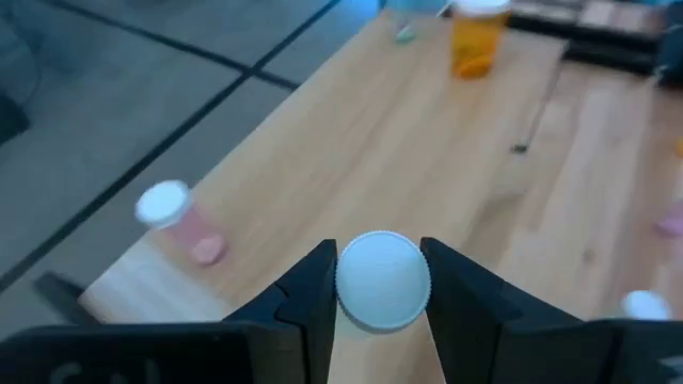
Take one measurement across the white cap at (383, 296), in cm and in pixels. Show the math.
Physical size ≈ 2.6 cm
Edges: (383, 232), (383, 331)
Apparent size = 331 − 232 = 99 px
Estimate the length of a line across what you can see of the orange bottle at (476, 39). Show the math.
Physical size ≈ 3.8 cm
Edges: (451, 39), (499, 39)
Apparent size = 499 − 451 = 48 px
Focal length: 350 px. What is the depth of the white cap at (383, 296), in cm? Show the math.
Distance = focal length × physical size ÷ apparent size = 350 × 2.6 ÷ 99 = 9.2 cm
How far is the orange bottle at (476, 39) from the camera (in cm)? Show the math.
Distance = focal length × physical size ÷ apparent size = 350 × 3.8 ÷ 48 = 27.7 cm
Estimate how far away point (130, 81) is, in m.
2.209
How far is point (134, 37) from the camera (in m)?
2.543
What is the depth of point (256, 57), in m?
2.170
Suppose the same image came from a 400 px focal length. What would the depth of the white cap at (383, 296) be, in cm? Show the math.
Distance = focal length × physical size ÷ apparent size = 400 × 2.6 ÷ 99 = 10.5 cm
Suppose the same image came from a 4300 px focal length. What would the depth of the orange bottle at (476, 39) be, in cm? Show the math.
Distance = focal length × physical size ÷ apparent size = 4300 × 3.8 ÷ 48 = 340.4 cm
